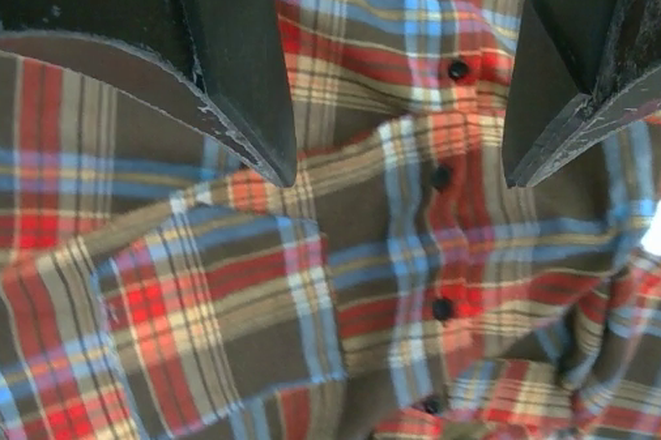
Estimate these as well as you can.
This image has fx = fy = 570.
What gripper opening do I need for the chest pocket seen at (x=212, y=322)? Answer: 12.0 cm
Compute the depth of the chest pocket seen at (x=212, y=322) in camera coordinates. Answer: 30.4 cm
